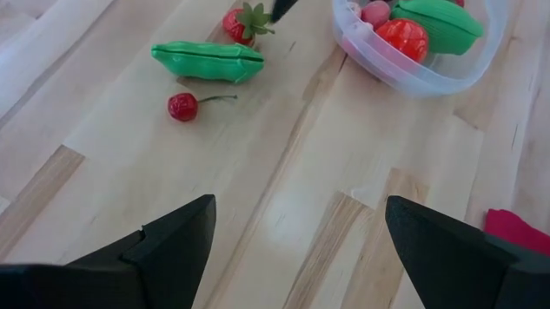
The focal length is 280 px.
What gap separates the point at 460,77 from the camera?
0.308 meters

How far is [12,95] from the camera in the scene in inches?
8.95

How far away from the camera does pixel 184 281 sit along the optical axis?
0.079 m

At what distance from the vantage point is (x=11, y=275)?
0.034m

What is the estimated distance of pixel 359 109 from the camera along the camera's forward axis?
0.919 feet

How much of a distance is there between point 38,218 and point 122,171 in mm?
66

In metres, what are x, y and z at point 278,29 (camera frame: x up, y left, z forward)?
(0.128, -0.003, 0.288)

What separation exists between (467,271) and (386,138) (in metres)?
0.224

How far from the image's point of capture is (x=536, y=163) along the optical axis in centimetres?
30.2

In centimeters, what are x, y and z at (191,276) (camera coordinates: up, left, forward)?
(-3.6, 2.5, 8.3)

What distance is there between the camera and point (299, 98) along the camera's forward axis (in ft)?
0.891

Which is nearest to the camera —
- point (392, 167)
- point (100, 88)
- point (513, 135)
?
point (100, 88)

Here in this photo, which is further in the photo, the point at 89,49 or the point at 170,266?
the point at 89,49

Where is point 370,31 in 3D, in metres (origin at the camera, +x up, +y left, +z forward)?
(0.112, -0.087, 0.256)

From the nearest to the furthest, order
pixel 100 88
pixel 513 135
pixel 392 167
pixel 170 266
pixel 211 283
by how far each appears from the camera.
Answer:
pixel 170 266, pixel 211 283, pixel 100 88, pixel 392 167, pixel 513 135

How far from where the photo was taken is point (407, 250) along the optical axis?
91mm

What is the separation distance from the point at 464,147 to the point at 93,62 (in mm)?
367

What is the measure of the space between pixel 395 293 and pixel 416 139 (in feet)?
0.486

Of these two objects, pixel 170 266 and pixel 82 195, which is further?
pixel 82 195

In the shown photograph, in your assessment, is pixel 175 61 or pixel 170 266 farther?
pixel 175 61

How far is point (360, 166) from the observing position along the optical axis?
0.264 m

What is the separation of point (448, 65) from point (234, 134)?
25.1 cm

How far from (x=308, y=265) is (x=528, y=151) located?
0.278m
